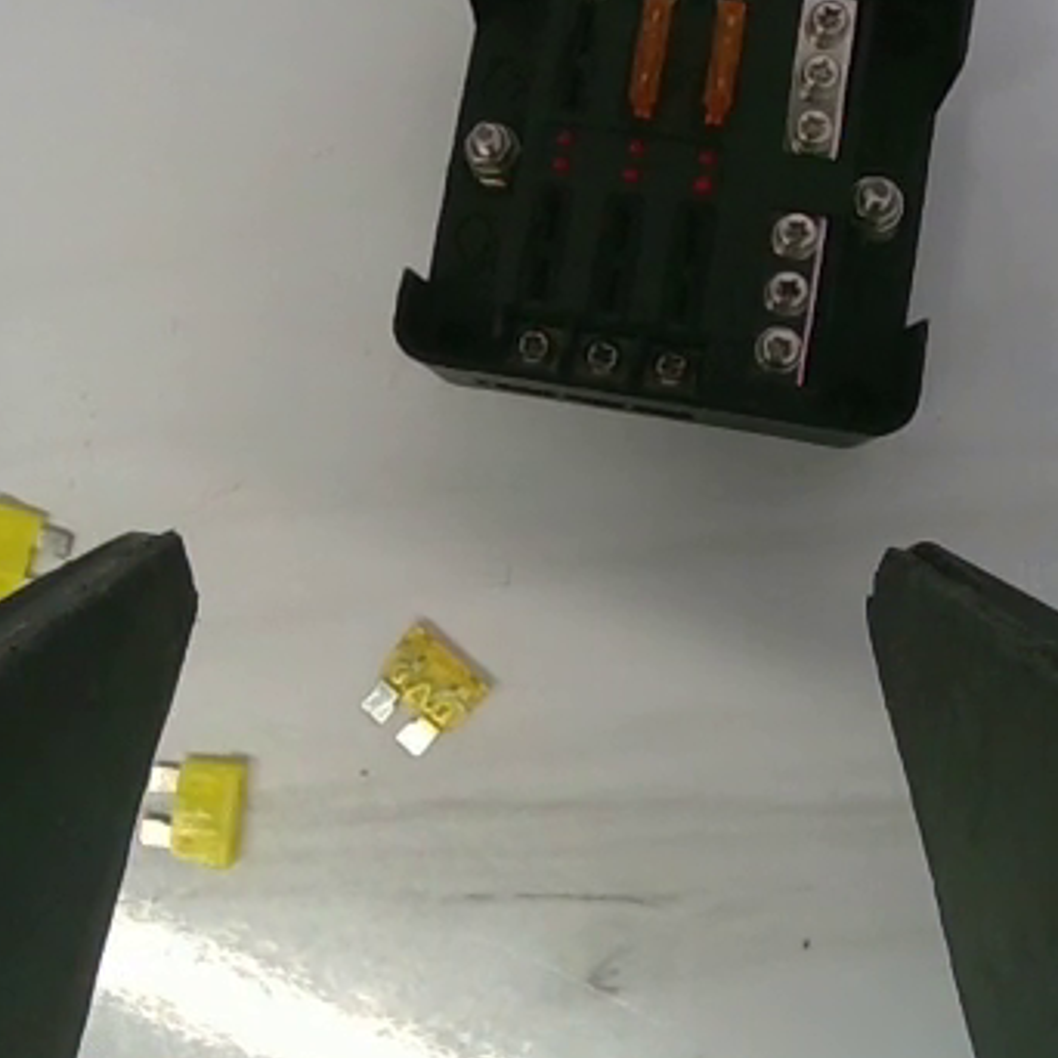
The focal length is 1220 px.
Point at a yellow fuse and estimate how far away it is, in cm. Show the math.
Pixel: (211, 784)
Edges: (186, 857), (201, 756)
Span in pixels = sqrt((201 - 186)^2 + (857 - 756)^2) = 102 px
Real span ≈ 1.9 cm
Distance = focal length * real span / span in pixels = 1220 * 1.9 / 102 = 22.7 cm
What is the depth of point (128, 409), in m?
0.24
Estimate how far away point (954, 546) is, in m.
0.23
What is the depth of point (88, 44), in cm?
25.2
